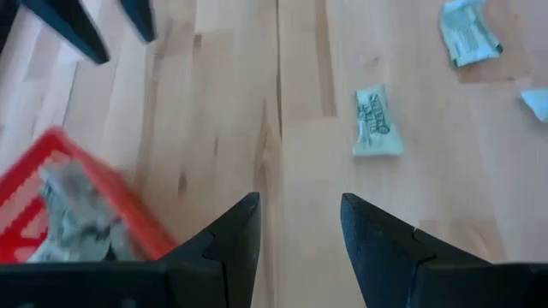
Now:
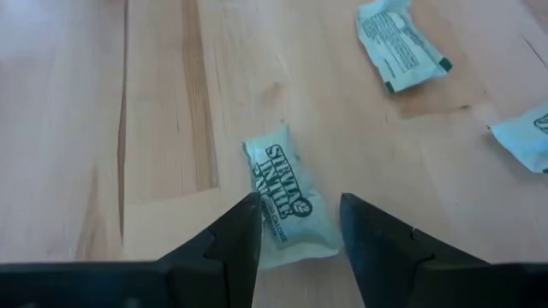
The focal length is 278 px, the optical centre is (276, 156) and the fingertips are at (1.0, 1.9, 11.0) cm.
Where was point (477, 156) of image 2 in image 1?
[511, 113]
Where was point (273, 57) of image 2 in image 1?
[375, 39]
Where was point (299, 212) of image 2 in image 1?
[381, 131]
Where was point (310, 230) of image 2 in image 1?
[386, 141]
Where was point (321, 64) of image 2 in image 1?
[409, 45]
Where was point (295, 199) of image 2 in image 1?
[381, 125]
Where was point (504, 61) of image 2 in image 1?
out of view
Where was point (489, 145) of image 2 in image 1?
[520, 106]
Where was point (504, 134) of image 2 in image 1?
[530, 98]
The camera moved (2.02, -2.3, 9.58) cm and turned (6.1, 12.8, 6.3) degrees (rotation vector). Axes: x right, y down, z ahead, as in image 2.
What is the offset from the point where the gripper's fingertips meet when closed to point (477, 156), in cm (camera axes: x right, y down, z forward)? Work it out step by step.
Same point in image 1: (511, 113)
Lens distortion: small
Without the rotation = (511, 113) rotated by (-6.1, -12.8, -6.3) degrees = (415, 128)
Parallax in x = 415 - 477 = -62 px
Pixels from centre = 415 - 276 = 139 px
Depth = (focal length * move right - pixels from centre * move ahead) / parallax = (278 * 2.02 - 139 * 9.58) / (-62) = (561.56 - 1331.62) / (-62) = -770.06 / (-62) = 12.4 cm
Right of the camera = (x - centre x) * depth / focal length = (477 - 276) * 12.4 / 278 = 9.0 cm
Down from the camera = (y - centre y) * depth / focal length = (156 - 156) * 12.4 / 278 = 0.0 cm
From the fingertips = (right, down, depth) - fingertips = (9.0, 0.0, 12.4) - (1.0, 1.9, 11.0) = (8.0, -1.9, 1.4) cm
Between the fingers? no
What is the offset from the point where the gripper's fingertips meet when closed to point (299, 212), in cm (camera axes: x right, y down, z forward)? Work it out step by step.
Same point in image 1: (381, 131)
Lens distortion: small
Without the rotation = (381, 131) rotated by (-6.1, -12.8, -6.3) degrees = (313, 154)
Parallax in y = 154 - 212 = -58 px
Pixels from centre = 154 - 156 = -2 px
Depth = (focal length * move down - pixels from centre * move ahead) / parallax = (278 * (-2.3) - (-2) * 9.58) / (-58) = (-639.4 - (-19.16)) / (-58) = -620.24 / (-58) = 10.7 cm
Right of the camera = (x - centre x) * depth / focal length = (299 - 276) * 10.7 / 278 = 0.9 cm
Down from the camera = (y - centre y) * depth / focal length = (212 - 156) * 10.7 / 278 = 2.2 cm
From the fingertips = (right, down, depth) - fingertips = (0.9, 2.2, 10.7) - (1.0, 1.9, 11.0) = (-0.1, 0.3, -0.3) cm
Between the fingers? yes
